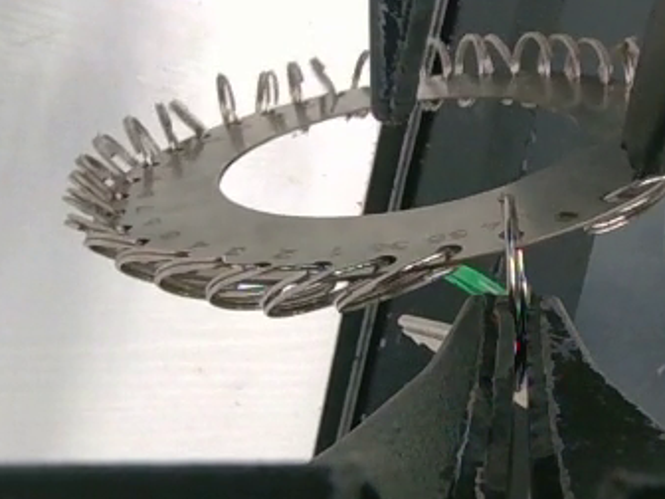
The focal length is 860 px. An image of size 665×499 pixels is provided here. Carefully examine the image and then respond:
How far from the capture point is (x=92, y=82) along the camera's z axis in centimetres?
35.0

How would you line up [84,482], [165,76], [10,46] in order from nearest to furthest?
[84,482] → [10,46] → [165,76]

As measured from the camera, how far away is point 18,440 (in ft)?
1.228

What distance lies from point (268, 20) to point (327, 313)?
0.138 meters

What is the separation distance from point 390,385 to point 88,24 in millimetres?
222

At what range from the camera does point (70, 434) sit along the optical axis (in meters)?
0.382

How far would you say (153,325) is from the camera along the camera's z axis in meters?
0.385

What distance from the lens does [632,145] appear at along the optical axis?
0.117 m

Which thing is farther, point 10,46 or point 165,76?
point 165,76

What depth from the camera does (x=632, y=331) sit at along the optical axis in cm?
52.4

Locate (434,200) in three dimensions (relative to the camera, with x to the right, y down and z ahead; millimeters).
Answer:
(52, -24, 433)

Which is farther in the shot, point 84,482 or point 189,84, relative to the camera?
point 189,84

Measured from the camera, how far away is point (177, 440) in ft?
1.327

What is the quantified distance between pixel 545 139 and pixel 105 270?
22.5 cm

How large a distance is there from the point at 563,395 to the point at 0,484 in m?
0.068

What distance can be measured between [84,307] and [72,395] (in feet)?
0.120

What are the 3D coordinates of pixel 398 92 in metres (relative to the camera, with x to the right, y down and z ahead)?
(0.009, -0.021, 0.116)

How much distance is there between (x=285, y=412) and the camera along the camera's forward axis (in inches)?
16.70

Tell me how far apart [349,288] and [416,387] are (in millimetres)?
58

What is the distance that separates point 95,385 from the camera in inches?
15.03

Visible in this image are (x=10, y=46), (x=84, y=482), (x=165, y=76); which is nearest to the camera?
(x=84, y=482)

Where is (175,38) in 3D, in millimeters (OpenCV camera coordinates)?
(-60, -83, 357)
